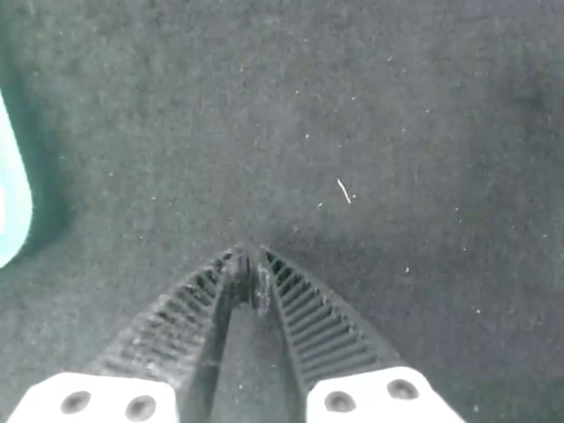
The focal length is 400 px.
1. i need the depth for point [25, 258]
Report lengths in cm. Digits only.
13.9
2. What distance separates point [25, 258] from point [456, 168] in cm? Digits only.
15.4
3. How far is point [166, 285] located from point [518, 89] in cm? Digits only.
14.4
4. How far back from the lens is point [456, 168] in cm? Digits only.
14.3
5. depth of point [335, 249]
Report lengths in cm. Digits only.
14.0
